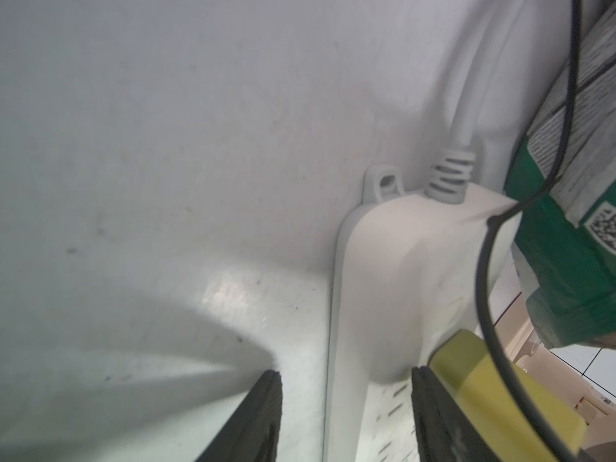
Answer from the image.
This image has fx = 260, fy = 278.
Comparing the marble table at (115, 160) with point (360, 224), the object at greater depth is point (360, 224).
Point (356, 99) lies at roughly 2.5 inches from the camera.
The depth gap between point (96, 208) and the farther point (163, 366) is 0.9 inches.
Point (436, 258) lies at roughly 2.8 inches from the camera.
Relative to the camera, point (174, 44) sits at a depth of 1.8 inches.
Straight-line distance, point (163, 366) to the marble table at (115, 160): 2.0 inches.
